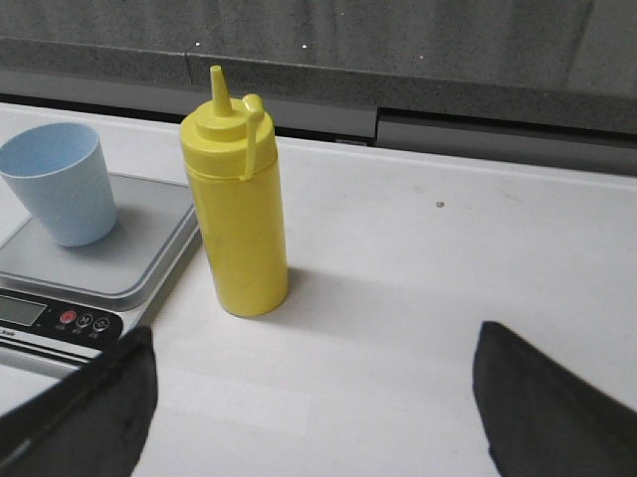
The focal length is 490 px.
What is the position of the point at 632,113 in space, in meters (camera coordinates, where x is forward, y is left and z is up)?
(0.483, -0.310, 0.111)

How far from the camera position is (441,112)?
531mm

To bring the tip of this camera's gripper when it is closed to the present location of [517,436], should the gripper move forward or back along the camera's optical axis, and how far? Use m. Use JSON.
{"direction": "back", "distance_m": 0.020}

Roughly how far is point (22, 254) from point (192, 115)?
212 mm

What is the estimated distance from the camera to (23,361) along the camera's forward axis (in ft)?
1.208

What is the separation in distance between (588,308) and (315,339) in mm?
227

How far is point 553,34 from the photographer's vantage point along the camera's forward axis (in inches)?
23.34

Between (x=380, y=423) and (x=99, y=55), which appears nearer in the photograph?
(x=380, y=423)

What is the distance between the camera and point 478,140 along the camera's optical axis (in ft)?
1.852

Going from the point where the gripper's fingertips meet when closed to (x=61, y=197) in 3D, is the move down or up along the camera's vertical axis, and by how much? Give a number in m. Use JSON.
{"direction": "up", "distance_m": 0.054}

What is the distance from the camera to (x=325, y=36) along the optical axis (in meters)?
0.598

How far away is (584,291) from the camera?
0.420 metres

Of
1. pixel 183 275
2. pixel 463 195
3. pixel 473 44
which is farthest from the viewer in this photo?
pixel 473 44

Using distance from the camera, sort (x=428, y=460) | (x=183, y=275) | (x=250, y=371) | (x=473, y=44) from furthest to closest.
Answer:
1. (x=473, y=44)
2. (x=183, y=275)
3. (x=250, y=371)
4. (x=428, y=460)

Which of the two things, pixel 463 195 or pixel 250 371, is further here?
pixel 463 195

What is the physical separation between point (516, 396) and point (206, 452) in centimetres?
27.7

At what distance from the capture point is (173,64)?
572 mm

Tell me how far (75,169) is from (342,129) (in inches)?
12.76

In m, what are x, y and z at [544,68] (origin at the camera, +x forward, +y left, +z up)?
(0.523, -0.243, 0.169)

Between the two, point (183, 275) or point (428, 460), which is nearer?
point (428, 460)

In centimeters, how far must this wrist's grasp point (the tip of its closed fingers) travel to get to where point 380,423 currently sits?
24.7

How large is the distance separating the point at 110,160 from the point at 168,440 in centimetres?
36.0

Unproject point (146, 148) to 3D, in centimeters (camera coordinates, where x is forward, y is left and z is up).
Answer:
(59.4, 20.3, 9.5)

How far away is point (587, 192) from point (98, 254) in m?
0.483

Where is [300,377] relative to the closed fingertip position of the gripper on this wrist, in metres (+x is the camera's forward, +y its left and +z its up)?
(0.247, 0.014, -0.079)

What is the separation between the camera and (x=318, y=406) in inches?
13.63

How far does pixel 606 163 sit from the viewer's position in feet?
1.792
